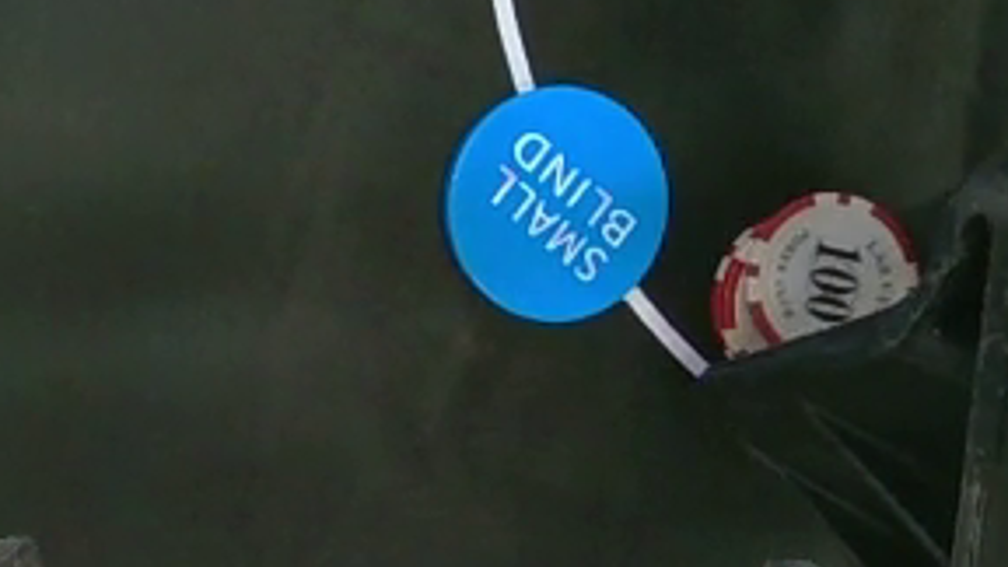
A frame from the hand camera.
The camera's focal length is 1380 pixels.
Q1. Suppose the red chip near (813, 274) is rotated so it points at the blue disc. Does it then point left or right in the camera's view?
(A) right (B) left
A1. B

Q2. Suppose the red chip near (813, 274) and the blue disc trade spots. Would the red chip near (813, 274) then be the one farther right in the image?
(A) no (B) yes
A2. A

